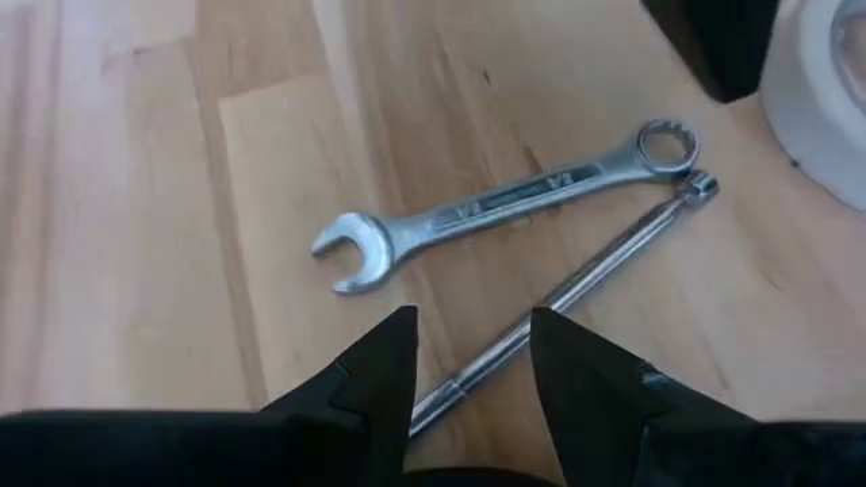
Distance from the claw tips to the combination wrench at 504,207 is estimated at 4.8 cm.
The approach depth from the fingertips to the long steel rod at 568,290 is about 2.6 cm.
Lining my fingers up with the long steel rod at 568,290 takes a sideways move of 3.0 cm to the right.
